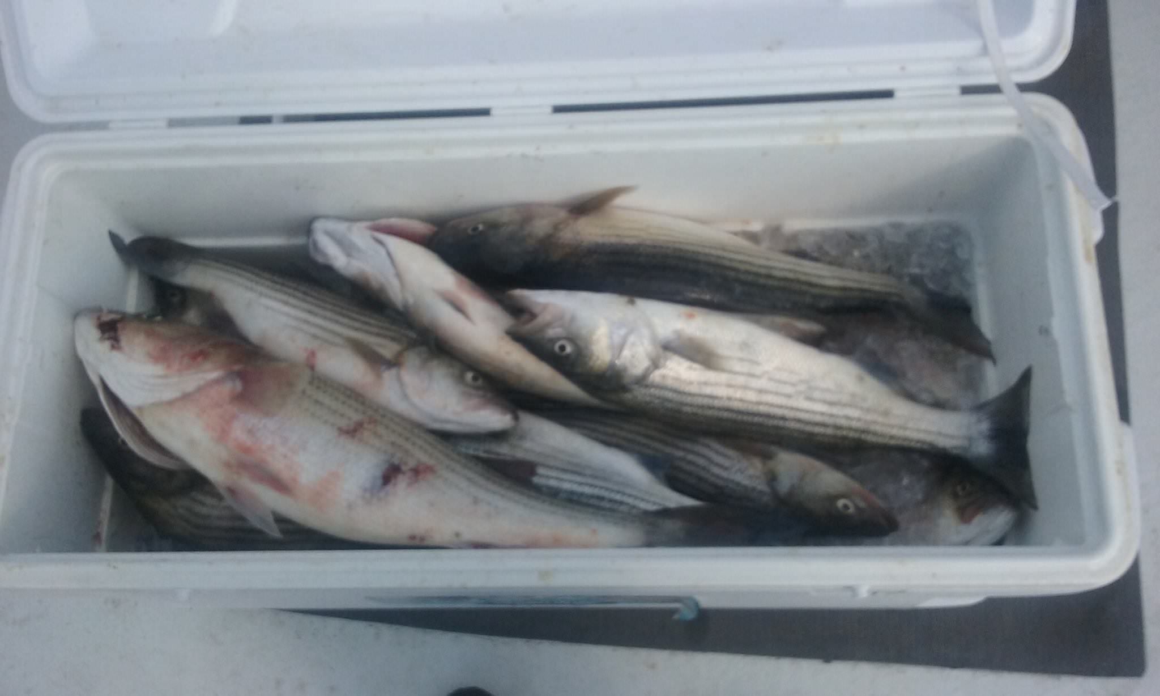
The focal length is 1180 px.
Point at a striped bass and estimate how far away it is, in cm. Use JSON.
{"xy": [334, 449], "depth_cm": 101.3}
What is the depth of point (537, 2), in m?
1.069
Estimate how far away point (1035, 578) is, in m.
0.903
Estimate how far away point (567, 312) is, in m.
1.051
